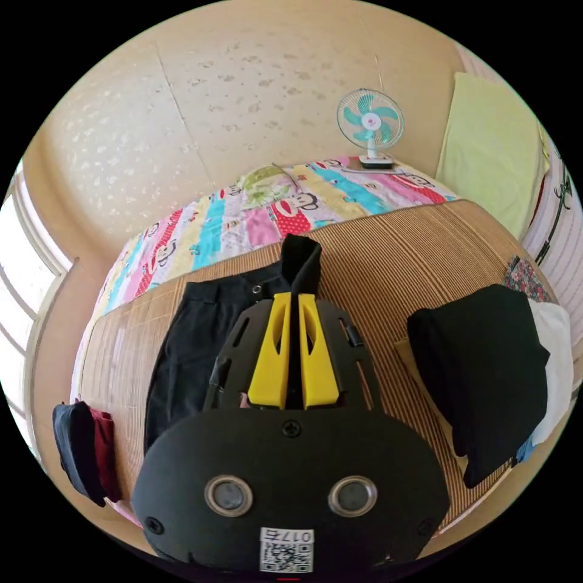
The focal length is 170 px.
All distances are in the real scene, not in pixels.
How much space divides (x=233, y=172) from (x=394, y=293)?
1.174 m

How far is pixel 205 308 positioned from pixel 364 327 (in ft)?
1.220

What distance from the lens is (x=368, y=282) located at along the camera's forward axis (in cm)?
36.8

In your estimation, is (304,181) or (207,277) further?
(304,181)

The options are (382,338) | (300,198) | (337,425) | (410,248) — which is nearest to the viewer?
(337,425)

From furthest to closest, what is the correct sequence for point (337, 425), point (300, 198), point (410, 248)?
1. point (300, 198)
2. point (410, 248)
3. point (337, 425)

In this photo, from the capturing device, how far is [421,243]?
1.329ft

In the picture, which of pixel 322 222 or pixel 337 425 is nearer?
pixel 337 425

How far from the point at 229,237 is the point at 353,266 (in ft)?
1.504

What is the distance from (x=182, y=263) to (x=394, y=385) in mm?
738

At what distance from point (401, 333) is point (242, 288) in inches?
14.55

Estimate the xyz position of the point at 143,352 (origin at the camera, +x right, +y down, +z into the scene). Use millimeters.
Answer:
(-448, 167, 383)

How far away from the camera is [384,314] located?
1.044 ft

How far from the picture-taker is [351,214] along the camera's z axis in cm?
53.8

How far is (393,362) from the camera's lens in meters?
0.264

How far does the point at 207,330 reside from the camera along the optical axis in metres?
0.361

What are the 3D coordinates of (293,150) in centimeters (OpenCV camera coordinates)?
(1.2, -97.3, 89.1)

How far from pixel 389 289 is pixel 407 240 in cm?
21.0

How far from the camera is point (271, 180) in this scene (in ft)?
2.419

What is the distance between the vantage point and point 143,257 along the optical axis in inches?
28.60

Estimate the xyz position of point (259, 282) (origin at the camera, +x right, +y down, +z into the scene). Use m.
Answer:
(-0.078, -0.035, 0.406)

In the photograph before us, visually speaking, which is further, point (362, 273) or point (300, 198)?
point (300, 198)

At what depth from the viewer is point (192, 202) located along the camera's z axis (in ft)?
3.181
